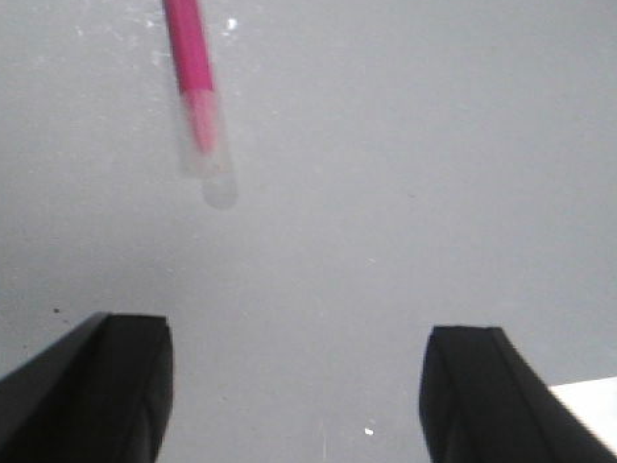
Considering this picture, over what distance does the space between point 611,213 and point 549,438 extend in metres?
0.226

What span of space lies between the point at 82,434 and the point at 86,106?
0.226 meters

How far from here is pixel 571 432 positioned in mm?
85

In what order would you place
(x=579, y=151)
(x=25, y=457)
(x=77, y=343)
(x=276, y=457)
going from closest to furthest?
(x=25, y=457) < (x=77, y=343) < (x=276, y=457) < (x=579, y=151)

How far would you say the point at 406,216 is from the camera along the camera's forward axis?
0.281m

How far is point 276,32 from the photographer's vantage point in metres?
0.291

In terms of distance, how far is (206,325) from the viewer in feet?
0.895

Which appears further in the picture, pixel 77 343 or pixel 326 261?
pixel 326 261

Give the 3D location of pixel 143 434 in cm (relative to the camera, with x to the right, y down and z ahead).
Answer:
(-2.3, 2.9, 9.2)

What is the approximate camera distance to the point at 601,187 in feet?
0.935

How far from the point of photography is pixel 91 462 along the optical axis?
0.080 m

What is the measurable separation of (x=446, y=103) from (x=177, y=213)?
0.128m

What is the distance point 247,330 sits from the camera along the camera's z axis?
273mm

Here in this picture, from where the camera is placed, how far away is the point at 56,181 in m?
0.279

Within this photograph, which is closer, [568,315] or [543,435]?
[543,435]

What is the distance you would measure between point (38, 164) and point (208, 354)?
11.0cm

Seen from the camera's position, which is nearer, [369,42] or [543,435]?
[543,435]

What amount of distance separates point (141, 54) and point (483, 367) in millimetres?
235

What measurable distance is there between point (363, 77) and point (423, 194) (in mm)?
59

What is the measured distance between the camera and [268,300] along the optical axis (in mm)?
275

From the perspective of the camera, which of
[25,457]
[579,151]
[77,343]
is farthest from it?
[579,151]

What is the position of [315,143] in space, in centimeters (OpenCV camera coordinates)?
(0.3, -3.9, 28.4)

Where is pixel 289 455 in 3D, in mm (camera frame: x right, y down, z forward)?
(-8, 91, 267)
